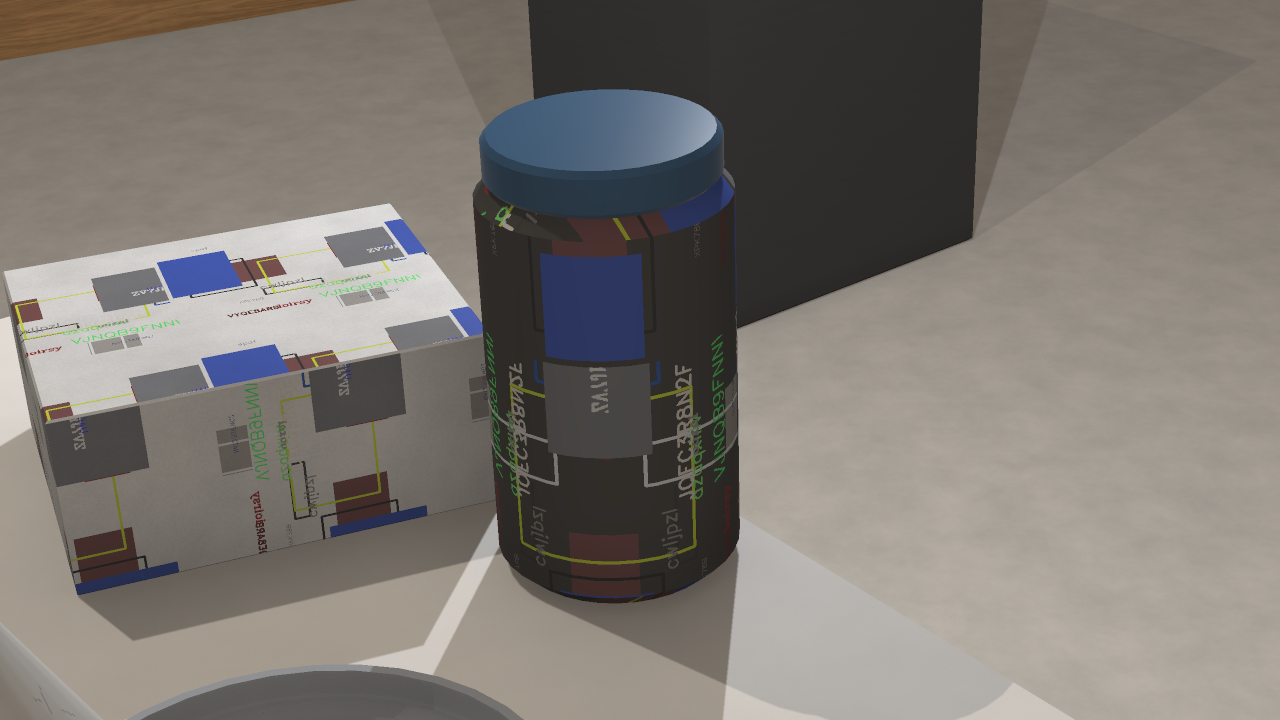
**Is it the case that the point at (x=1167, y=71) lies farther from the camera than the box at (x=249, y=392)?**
yes

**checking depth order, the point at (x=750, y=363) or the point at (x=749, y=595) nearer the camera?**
point at (x=749, y=595)

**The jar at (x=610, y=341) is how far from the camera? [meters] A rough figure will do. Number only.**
0.6

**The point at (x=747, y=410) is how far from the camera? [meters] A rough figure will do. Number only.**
2.1

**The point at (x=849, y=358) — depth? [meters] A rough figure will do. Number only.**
2.2

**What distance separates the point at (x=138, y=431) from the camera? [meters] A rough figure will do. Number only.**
0.7

